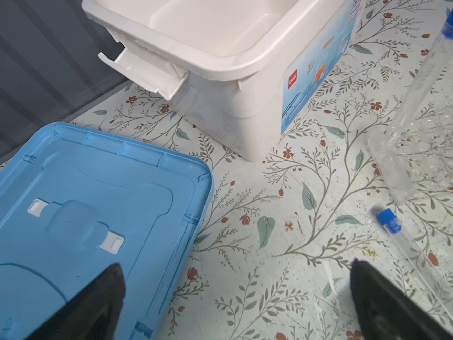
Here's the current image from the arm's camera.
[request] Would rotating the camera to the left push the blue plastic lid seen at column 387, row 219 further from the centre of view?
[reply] yes
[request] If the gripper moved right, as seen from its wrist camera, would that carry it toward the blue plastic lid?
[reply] yes
